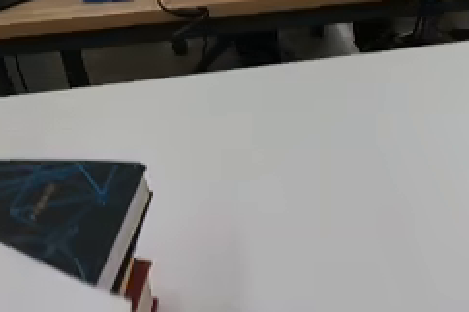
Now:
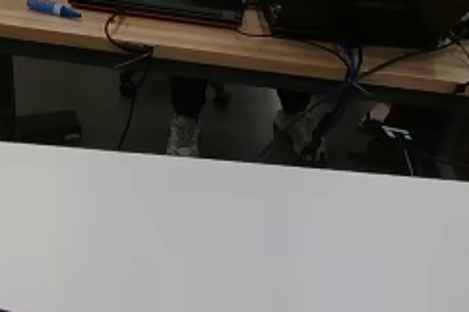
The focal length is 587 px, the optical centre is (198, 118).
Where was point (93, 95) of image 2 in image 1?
hidden
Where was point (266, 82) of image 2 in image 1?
[334, 18]
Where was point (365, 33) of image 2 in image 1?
out of view
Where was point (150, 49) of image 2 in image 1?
[205, 10]
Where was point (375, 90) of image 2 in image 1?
out of view
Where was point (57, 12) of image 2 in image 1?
out of view
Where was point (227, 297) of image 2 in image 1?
[313, 174]
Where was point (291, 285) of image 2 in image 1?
[384, 153]
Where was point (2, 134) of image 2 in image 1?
hidden
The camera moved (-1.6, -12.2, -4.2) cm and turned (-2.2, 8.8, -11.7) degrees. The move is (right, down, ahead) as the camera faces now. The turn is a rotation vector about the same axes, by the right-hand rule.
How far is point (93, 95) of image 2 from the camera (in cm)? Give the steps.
Same point in image 1: hidden, so can't triangulate
Depth ~ 230.1 cm
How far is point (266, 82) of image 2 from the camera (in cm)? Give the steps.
Same point in image 1: (334, 18)
Lens distortion: small
With the camera's turn undone = (334, 18) rotated by (2.2, -8.8, 11.7) degrees = (262, 18)
Shift in y = 18 - 82 = -64 px
Pixels from centre = 18 - 118 = -100 px
Depth = (focal length * move down - pixels from centre * move ahead) / shift = (587 * (-12.2) - (-100) * (-4.2)) / (-64) = (-7161.4 - 420) / (-64) = -7581.4 / (-64) = 118.5 cm
